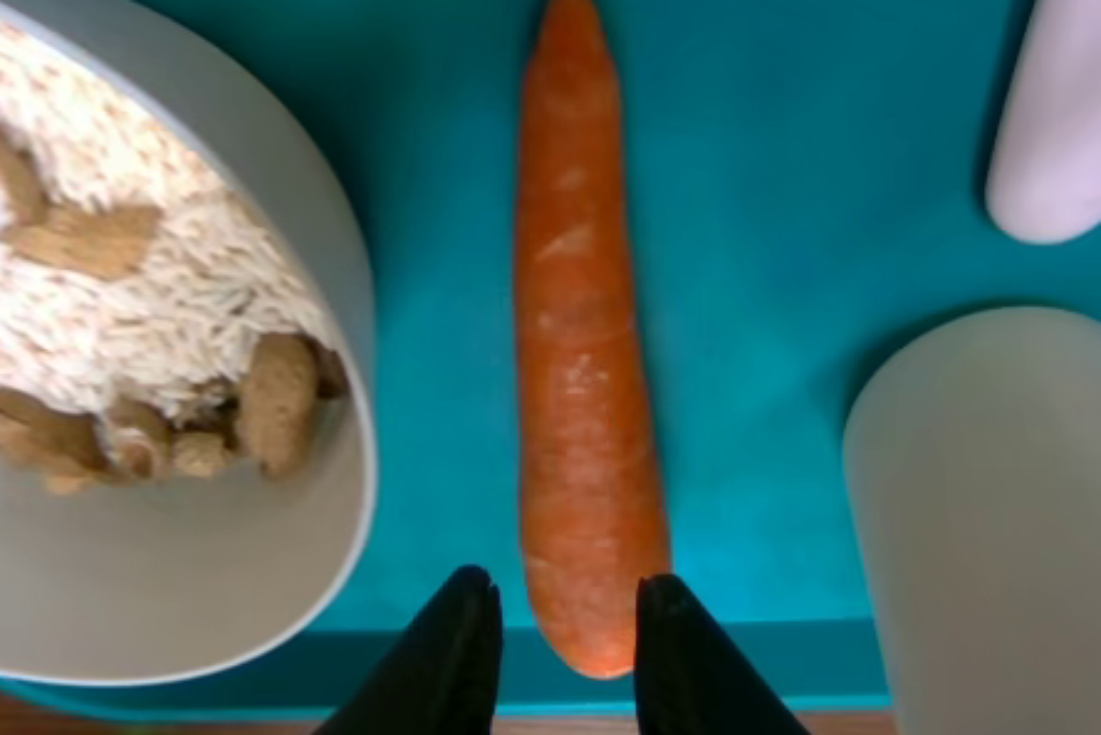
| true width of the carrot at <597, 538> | 2 cm. |
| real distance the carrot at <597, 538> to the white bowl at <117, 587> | 9 cm. |
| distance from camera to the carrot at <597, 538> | 15 cm. |
